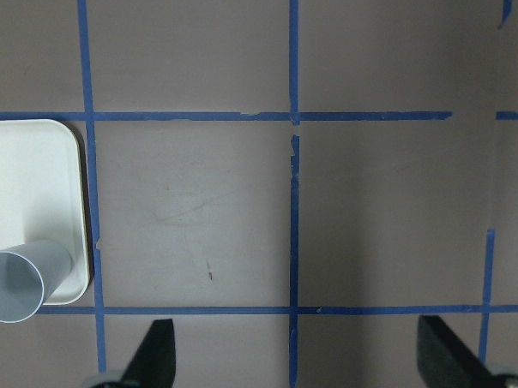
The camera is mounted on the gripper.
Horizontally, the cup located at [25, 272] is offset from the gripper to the left.
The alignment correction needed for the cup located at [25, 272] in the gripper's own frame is 295 millimeters to the left and 82 millimeters down.
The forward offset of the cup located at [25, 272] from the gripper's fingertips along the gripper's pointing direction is 298 millimeters.
